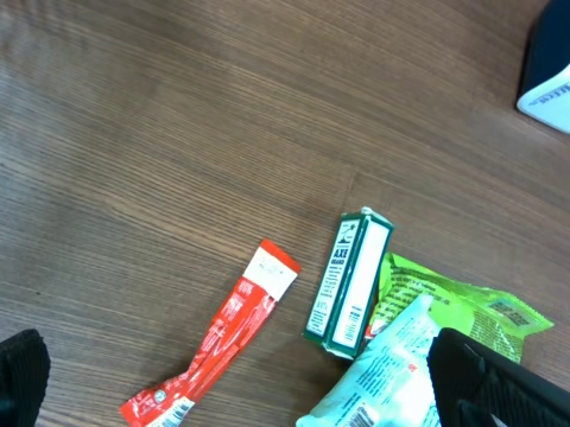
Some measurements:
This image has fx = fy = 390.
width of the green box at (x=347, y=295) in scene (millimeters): 37
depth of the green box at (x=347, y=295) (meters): 0.25
